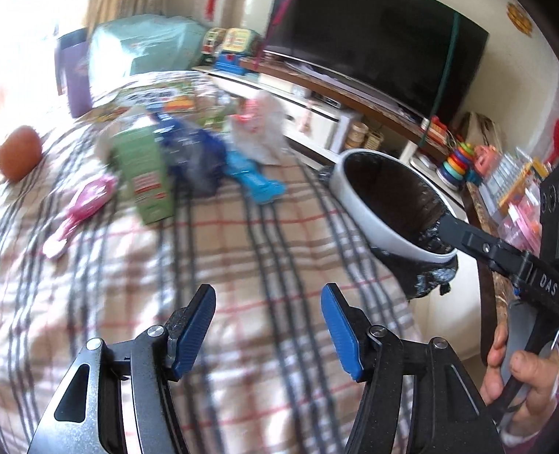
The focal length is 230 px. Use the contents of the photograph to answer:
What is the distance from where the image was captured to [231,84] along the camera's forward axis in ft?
3.981

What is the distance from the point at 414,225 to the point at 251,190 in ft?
0.959

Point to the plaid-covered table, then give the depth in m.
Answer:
(241,246), 0.185 m

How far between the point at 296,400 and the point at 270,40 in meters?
1.679

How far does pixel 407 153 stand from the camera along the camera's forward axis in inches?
38.13

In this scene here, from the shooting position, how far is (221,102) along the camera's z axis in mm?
386

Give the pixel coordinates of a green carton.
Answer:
(145,173)

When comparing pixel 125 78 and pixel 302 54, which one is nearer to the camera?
pixel 125 78

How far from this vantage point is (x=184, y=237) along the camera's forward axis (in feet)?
0.568

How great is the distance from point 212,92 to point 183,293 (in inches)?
16.53

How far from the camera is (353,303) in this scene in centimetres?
17.1

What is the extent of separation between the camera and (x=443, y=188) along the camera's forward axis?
0.864 m

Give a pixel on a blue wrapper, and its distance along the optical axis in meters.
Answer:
[257, 180], 0.221 meters

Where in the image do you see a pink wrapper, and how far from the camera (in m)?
(81, 209), 0.150 m

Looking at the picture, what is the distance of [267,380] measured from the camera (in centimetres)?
12.3

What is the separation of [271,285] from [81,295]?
149mm

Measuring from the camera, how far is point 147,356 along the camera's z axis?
0.181 ft

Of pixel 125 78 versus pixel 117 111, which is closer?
pixel 117 111

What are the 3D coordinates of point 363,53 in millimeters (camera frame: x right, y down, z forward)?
(471, -936, 898)

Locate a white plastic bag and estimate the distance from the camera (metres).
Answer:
(261, 129), 0.224 metres

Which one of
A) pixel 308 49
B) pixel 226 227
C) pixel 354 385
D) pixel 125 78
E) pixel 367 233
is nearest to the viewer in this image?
pixel 354 385

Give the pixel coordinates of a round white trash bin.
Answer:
[372, 213]

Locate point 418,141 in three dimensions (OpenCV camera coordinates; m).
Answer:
(0.666, -0.404, 0.872)
